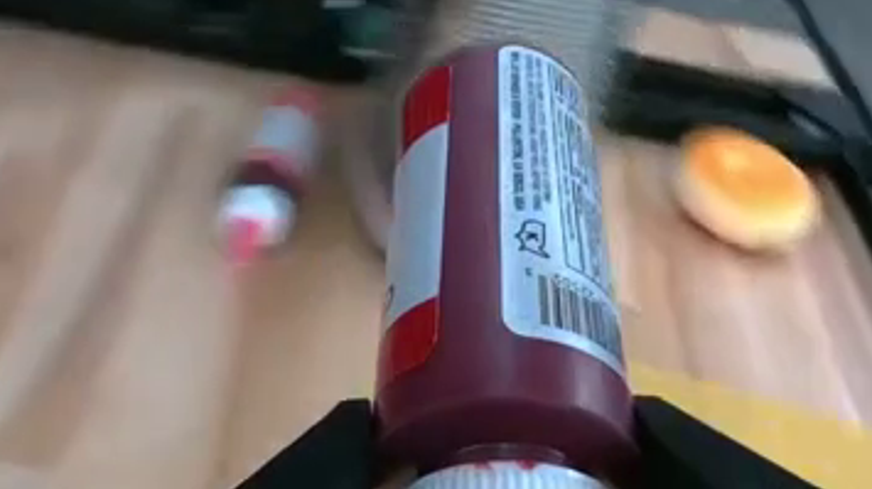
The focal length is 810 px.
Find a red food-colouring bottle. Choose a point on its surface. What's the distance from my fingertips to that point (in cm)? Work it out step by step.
Where the fingertips would meet: pixel (521, 451), depth ≈ 10.9 cm
Red food-colouring bottle: pixel (507, 450), depth ≈ 9.0 cm
Ahead = object depth - fingertip depth = 9.0 - 10.9 = -1.9 cm
Right of the fingertips ≈ -0.3 cm
Down from the fingertips ≈ -0.3 cm
Distance = sqrt(ahead^2 + right^2 + down^2) = sqrt((-1.9)^2 + (-0.3)^2 + (-0.3)^2) = 1.9 cm
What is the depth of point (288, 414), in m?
0.334
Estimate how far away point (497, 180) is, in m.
0.113
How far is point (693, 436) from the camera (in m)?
0.093
